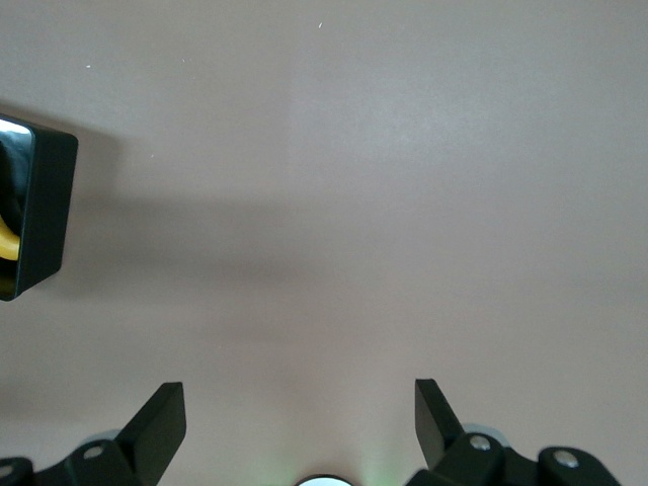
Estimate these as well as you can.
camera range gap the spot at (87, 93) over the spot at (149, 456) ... 0.45 meters
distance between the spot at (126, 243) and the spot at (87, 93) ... 0.23 meters
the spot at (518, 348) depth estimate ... 0.64 meters
